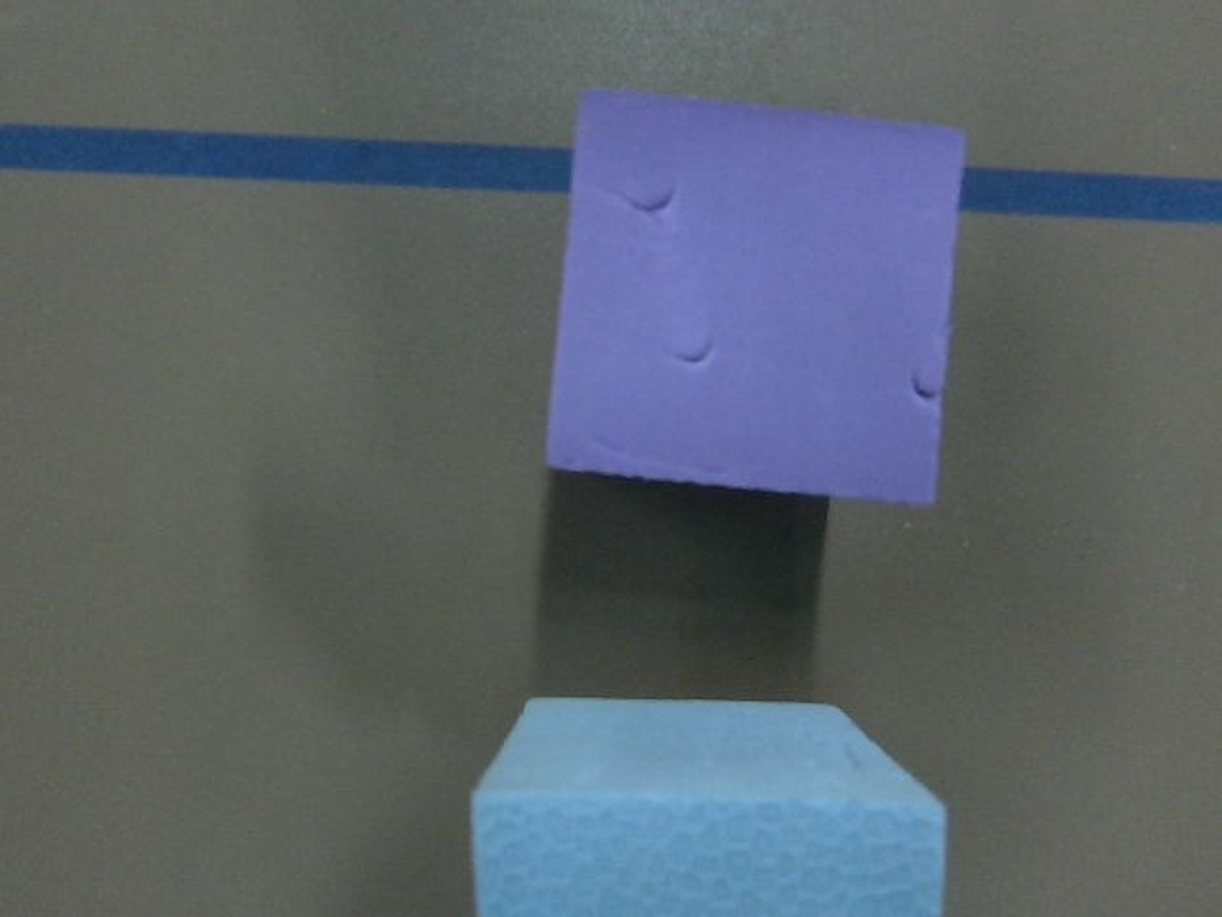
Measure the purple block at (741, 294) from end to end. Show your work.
Actual size: about 5.9 cm
Endpoints: (567, 278), (947, 314)
Apparent size = sqrt((947 - 567)^2 + (314 - 278)^2) = 382 px
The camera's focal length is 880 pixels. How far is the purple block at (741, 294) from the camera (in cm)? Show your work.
Distance from the camera = focal length * actual size / apparent size = 880 * 5.9 / 382 = 13.6 cm
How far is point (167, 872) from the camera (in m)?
0.193
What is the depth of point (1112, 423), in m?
0.198
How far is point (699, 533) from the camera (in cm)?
19.6
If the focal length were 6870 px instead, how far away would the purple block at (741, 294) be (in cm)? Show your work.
Distance from the camera = focal length * actual size / apparent size = 6870 * 5.9 / 382 = 106.1 cm
